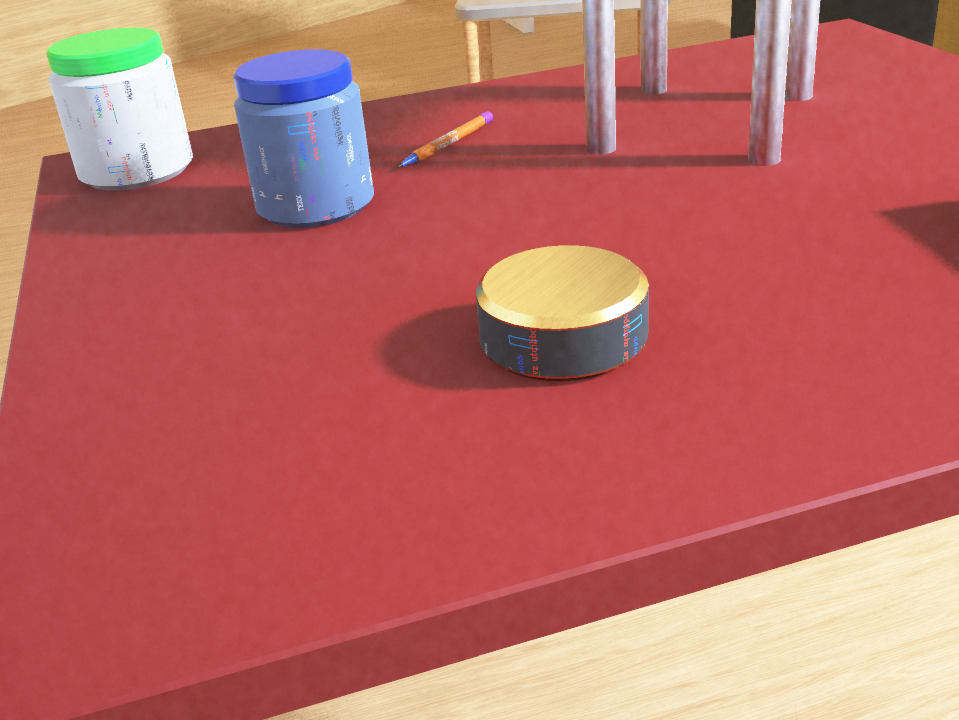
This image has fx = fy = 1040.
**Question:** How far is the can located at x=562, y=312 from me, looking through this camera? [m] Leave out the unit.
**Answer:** 0.483

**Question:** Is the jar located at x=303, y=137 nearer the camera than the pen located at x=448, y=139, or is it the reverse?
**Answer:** jar

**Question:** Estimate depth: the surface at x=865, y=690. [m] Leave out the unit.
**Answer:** 1.145

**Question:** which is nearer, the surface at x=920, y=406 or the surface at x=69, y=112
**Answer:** surface at x=920, y=406

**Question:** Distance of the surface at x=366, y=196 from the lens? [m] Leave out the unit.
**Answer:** 0.691

